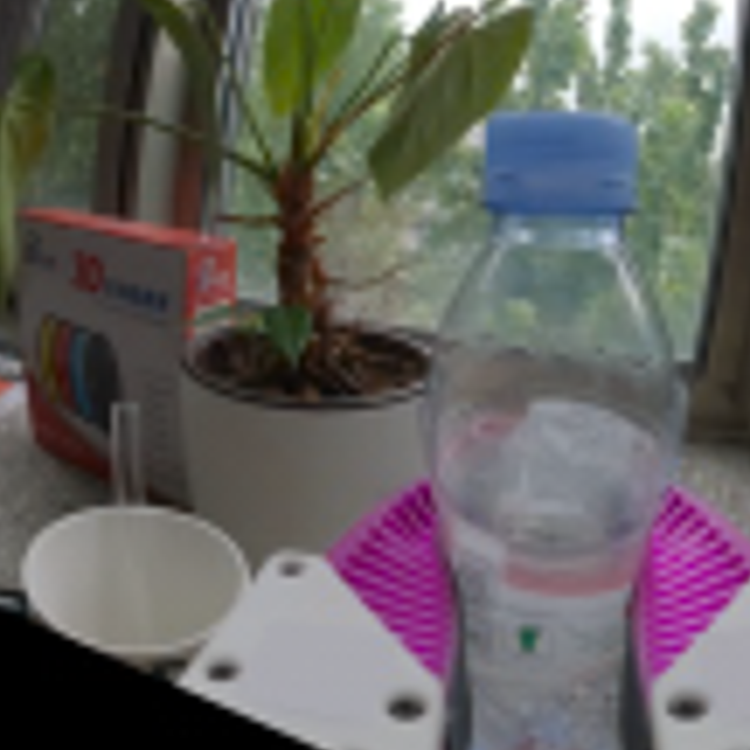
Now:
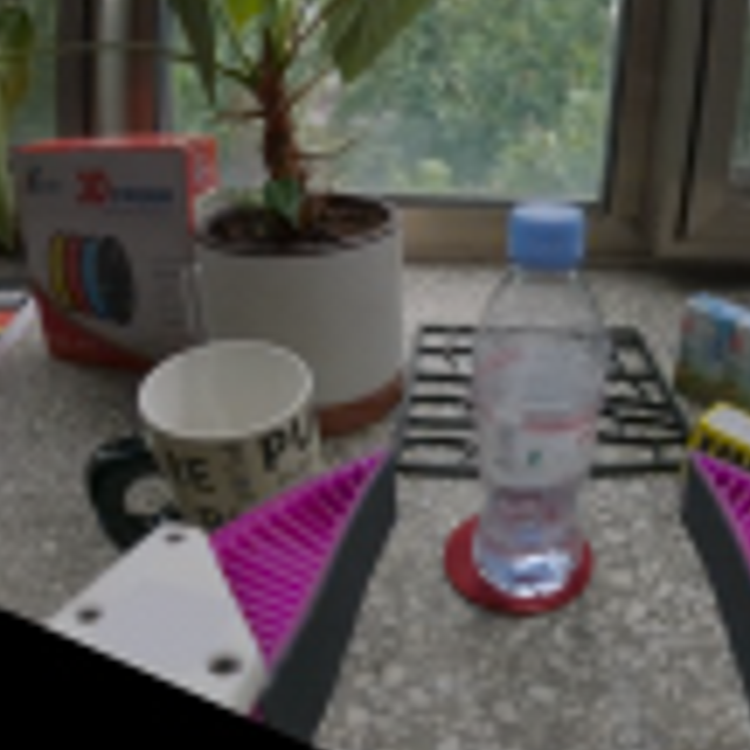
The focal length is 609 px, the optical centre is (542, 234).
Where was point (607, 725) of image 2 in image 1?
out of view
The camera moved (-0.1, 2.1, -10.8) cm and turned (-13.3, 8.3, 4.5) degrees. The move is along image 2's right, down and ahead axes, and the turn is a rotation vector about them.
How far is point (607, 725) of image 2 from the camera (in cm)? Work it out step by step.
Match in image 1: out of view, so can't triangulate
Depth ≈ 21.8 cm
